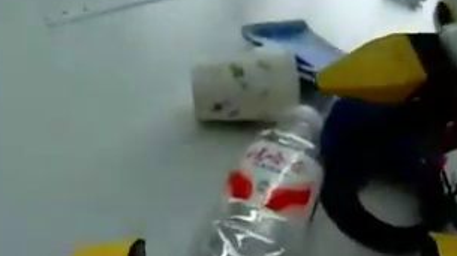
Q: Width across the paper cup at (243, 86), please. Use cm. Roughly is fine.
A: 6 centimetres.
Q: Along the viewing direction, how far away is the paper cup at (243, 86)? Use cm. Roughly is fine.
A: 24 centimetres.
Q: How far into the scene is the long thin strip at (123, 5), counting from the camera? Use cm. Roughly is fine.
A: 44 centimetres.
